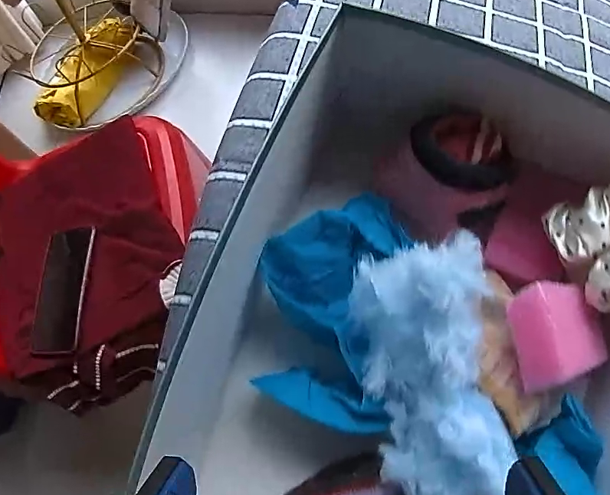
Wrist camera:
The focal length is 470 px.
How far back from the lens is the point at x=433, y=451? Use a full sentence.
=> From the lens, the point at x=433, y=451 is about 6.9 inches away.
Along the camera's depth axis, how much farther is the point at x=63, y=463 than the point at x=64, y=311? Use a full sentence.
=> The extra depth of the point at x=63, y=463 over the point at x=64, y=311 is 10.2 inches.
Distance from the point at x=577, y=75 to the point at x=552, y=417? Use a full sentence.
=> The distance from the point at x=552, y=417 to the point at x=577, y=75 is 10.5 inches.
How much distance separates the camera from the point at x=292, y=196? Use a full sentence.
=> In camera coordinates, the point at x=292, y=196 has a depth of 9.9 inches.
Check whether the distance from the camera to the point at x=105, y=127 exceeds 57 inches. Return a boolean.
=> False
